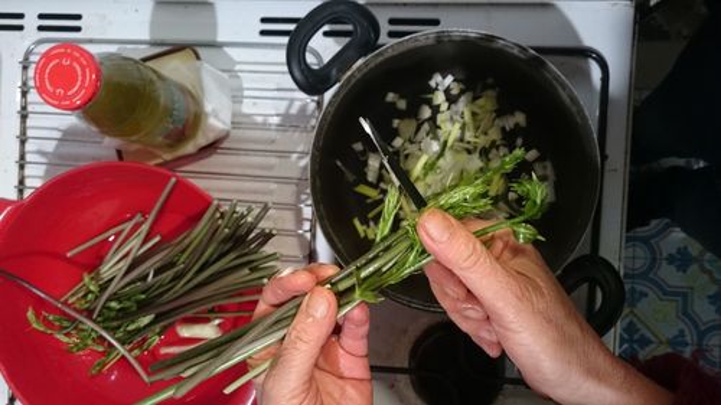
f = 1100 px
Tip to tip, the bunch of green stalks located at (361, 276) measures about 32.1 cm.
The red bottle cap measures 4.9 cm across.
